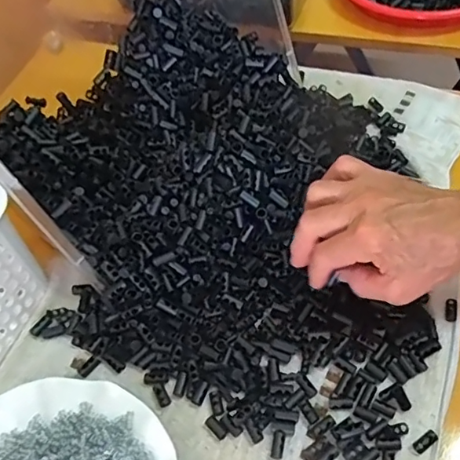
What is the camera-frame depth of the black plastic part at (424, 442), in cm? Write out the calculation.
Edges: (412, 452), (436, 432)
True size parallel to the image plane ≈ 2.3 cm
Size in pixels = √((436 − 412)² + (452 − 432)²) = 31 px
Focal length ≈ 510 px
Depth = focal length × true size / size in pixels = 510 × 2.3 / 31 = 37.8 cm
